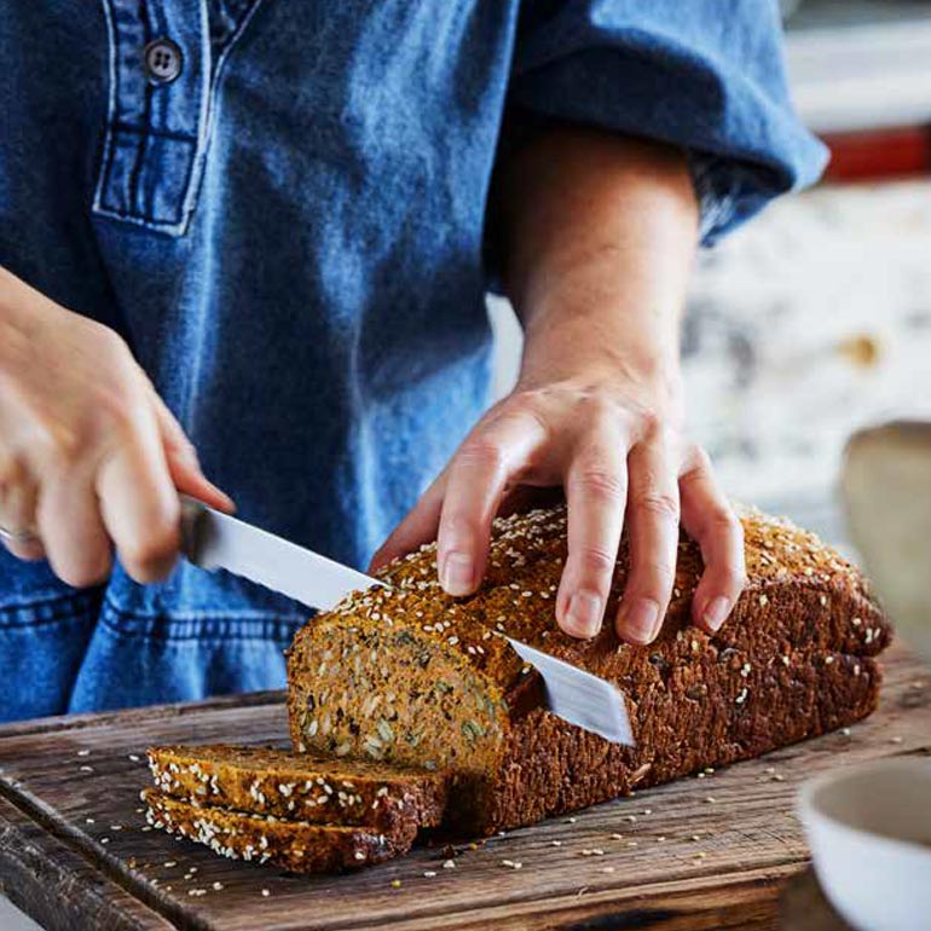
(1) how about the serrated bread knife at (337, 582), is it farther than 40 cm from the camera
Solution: yep
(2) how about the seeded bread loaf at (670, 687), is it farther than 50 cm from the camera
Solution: yep
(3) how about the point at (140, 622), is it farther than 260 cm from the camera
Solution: nope
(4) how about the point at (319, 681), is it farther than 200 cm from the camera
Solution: nope
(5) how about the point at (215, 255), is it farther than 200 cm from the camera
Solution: nope
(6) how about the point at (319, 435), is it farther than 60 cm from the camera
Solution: yep
